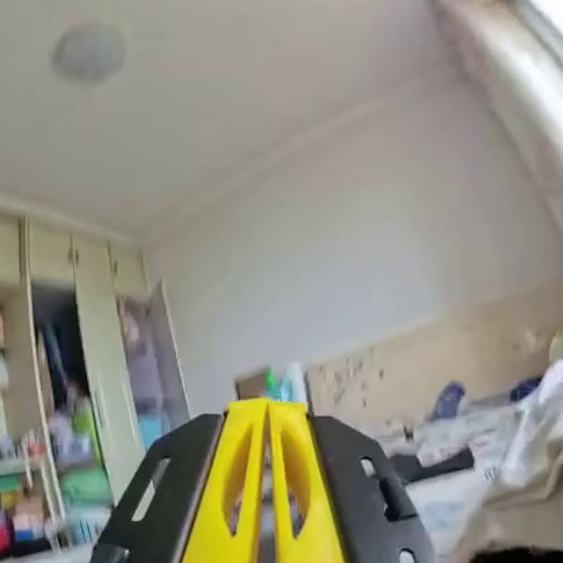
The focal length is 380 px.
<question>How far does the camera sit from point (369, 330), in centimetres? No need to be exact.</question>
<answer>about 453 centimetres</answer>
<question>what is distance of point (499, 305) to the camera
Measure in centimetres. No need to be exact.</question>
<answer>about 391 centimetres</answer>
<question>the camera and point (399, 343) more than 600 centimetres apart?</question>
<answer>no</answer>
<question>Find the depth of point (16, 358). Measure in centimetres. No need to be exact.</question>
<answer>about 446 centimetres</answer>
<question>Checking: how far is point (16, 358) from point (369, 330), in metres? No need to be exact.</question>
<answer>about 4.68 metres</answer>
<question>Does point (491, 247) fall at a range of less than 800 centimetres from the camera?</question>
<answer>yes</answer>
